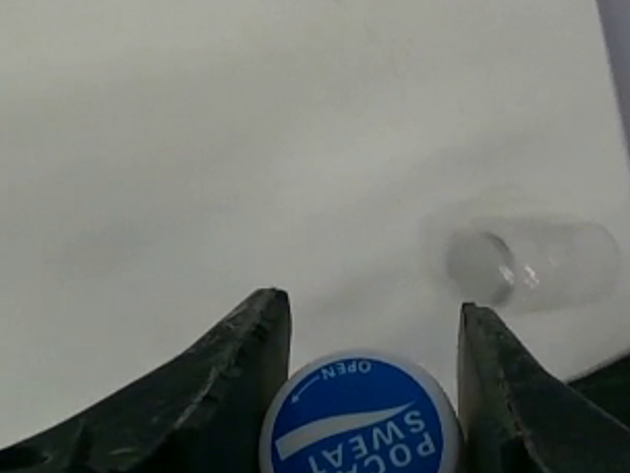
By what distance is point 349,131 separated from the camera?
1.865ft

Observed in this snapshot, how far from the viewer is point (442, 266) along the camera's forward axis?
61.8 cm

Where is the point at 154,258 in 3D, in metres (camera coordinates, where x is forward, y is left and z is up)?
(0.492, 0.093, -0.012)

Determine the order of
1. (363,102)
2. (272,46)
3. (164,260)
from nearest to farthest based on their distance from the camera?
1. (164,260)
2. (272,46)
3. (363,102)

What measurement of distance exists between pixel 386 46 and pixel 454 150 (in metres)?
0.098

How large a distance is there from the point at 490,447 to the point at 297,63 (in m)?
0.478

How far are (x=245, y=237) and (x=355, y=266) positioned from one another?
0.291ft

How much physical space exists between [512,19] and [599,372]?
457 mm

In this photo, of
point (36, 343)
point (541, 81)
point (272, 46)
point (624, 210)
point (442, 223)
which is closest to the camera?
point (36, 343)

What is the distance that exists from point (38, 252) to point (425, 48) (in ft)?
1.029

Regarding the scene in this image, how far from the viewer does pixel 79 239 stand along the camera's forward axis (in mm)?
468

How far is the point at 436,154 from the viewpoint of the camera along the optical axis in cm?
61.3

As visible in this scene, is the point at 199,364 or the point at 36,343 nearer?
the point at 199,364

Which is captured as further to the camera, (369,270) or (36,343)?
(369,270)

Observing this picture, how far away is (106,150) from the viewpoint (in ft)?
1.559

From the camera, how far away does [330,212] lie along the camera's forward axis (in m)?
0.560

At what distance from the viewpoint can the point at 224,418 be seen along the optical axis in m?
0.101

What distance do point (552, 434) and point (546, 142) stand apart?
0.633m

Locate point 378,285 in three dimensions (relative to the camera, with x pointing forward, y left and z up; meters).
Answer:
(0.584, -0.046, -0.035)

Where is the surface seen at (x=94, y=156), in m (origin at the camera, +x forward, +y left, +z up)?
(0.472, 0.122, 0.045)

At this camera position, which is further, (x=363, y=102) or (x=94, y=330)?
(x=363, y=102)

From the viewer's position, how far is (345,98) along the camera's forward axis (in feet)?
1.856

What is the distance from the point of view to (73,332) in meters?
0.467
